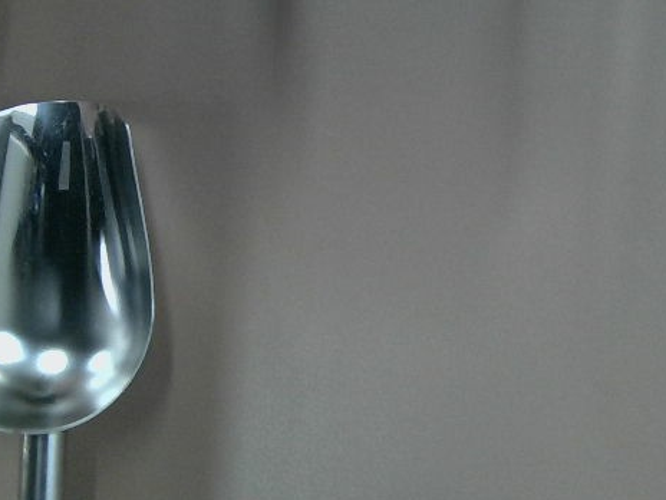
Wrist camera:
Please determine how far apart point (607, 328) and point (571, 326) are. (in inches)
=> approx. 0.7 inches
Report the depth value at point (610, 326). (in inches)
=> approx. 13.1 inches
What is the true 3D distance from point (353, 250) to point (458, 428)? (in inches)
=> approx. 4.2 inches
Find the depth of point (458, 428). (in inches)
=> approx. 13.3 inches
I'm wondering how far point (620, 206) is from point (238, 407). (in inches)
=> approx. 8.5 inches
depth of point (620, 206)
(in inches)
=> approx. 12.8 inches
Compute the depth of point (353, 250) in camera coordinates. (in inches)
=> approx. 12.9 inches
